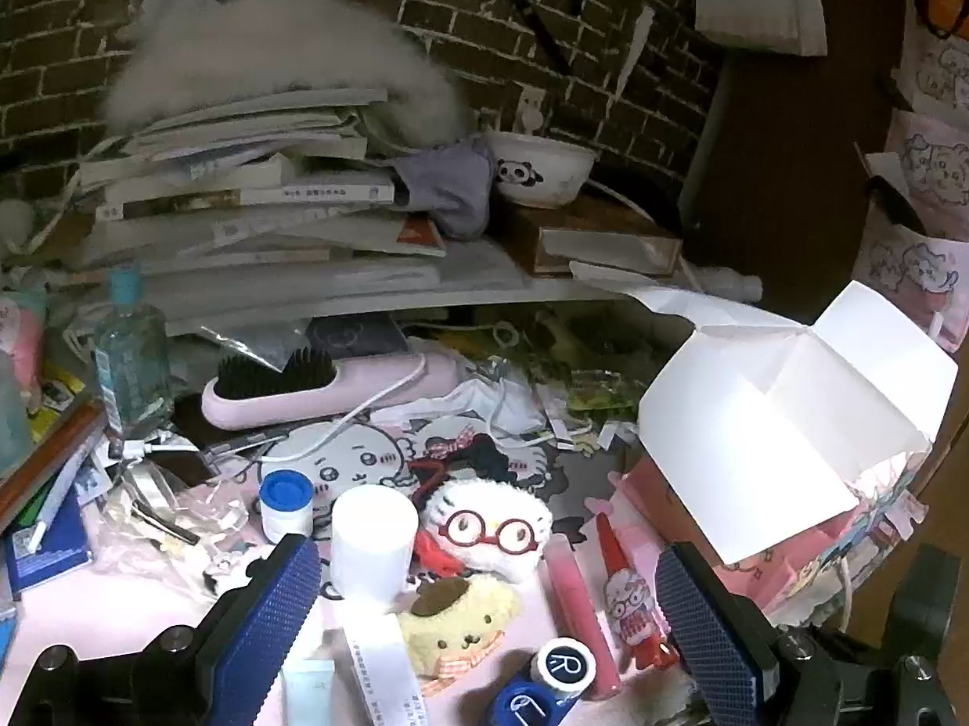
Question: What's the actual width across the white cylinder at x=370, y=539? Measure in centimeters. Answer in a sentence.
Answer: Width-wise, the white cylinder at x=370, y=539 comes in at 3.7 cm.

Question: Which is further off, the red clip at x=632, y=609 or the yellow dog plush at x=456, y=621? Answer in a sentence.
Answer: Out of the red clip at x=632, y=609 and the yellow dog plush at x=456, y=621, the one further from the camera is the red clip.

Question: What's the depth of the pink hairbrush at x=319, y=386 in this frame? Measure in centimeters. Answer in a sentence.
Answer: In camera coordinates, the pink hairbrush at x=319, y=386 has a depth of 31.4 cm.

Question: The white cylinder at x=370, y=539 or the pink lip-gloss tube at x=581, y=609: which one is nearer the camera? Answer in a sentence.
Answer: Of the two, the white cylinder at x=370, y=539 and the pink lip-gloss tube at x=581, y=609, the one nearest the camera is the white cylinder.

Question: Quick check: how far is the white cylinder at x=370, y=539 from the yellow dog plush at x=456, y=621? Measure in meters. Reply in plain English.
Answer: Straight-line distance, the white cylinder at x=370, y=539 to the yellow dog plush at x=456, y=621: 0.054 m.

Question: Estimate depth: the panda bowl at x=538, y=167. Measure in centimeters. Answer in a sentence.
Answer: The panda bowl at x=538, y=167 is at a depth of 38.2 cm.

